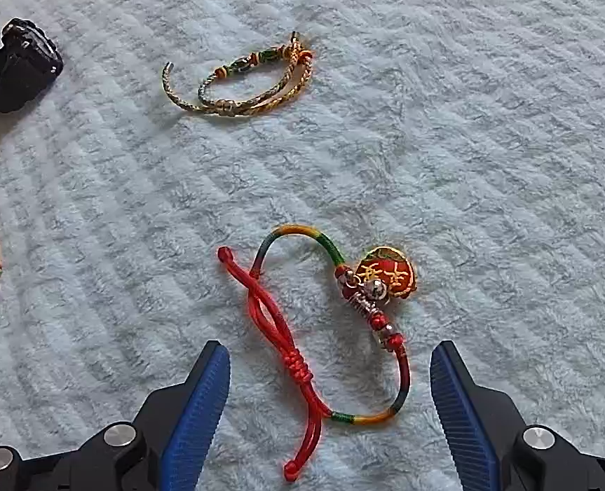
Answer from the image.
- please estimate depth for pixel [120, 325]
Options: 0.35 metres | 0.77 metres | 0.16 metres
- 0.16 metres
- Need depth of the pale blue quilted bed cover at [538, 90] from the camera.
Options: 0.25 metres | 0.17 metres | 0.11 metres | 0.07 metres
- 0.17 metres
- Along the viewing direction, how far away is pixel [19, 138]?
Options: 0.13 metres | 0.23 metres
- 0.23 metres
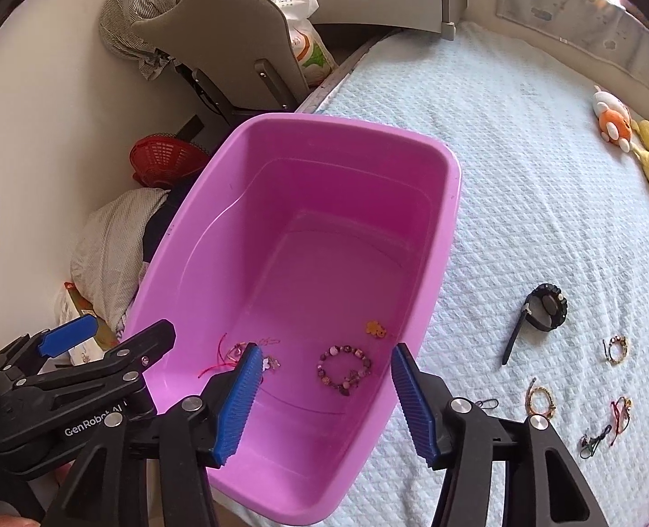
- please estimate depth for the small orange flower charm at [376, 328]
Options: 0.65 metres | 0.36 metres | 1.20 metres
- 0.36 metres
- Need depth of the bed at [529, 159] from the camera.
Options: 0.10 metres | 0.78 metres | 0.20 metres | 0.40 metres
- 0.40 metres
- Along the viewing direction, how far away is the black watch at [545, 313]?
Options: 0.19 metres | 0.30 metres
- 0.30 metres
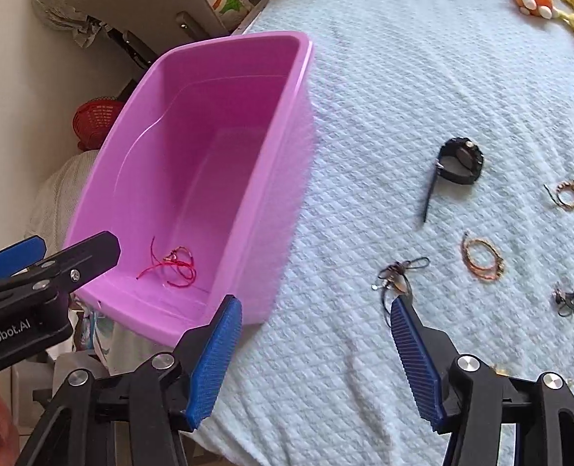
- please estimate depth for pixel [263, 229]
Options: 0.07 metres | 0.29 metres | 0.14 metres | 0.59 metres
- 0.29 metres
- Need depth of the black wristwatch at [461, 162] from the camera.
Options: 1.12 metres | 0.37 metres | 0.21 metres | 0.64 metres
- 0.37 metres
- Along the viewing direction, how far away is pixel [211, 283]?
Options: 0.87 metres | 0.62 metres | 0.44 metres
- 0.44 metres
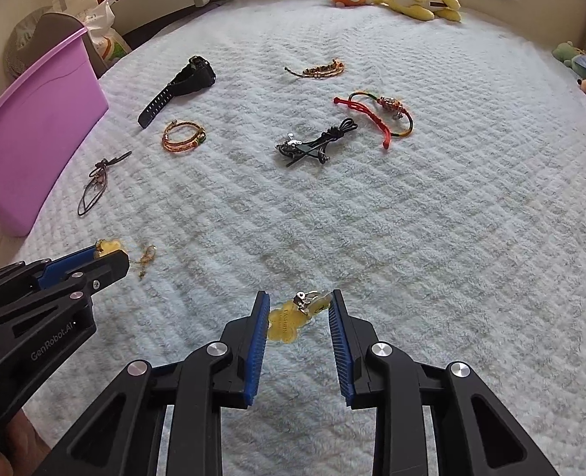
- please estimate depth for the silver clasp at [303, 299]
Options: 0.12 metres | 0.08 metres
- 0.12 metres
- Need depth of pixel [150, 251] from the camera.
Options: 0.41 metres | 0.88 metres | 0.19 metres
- 0.19 metres
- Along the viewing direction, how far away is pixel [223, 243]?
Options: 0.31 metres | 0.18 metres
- 0.18 metres
